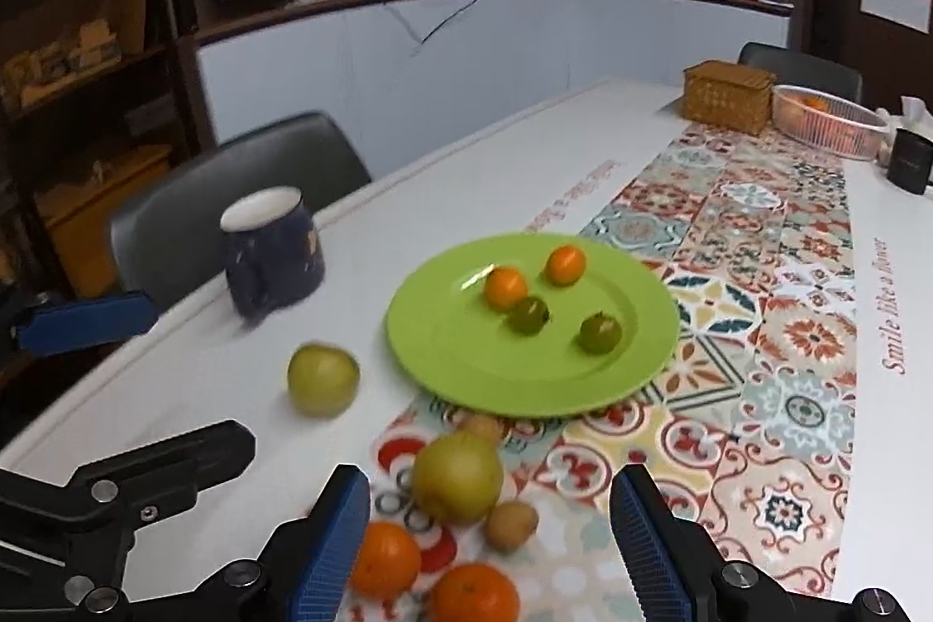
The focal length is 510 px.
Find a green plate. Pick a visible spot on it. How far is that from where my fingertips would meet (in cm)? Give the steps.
Where the fingertips would meet: pixel (494, 478), depth ≈ 12.9 cm
Green plate: pixel (461, 347), depth ≈ 37.3 cm
Forward = object depth - fingertip depth = 37.3 - 12.9 = 24.4 cm
Right of the fingertips ≈ -2.2 cm
Down from the fingertips ≈ -2.9 cm
Distance = sqrt(forward^2 + right^2 + down^2) = sqrt(24.4^2 + (-2.2)^2 + (-2.9)^2) = 24.7 cm
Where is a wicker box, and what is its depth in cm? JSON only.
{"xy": [723, 93], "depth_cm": 77.2}
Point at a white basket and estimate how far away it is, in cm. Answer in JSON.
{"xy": [852, 131], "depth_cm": 68.7}
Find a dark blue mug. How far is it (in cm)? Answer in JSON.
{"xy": [273, 247], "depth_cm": 39.5}
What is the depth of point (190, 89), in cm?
83.2
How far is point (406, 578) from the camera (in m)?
0.220
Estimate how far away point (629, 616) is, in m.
0.219
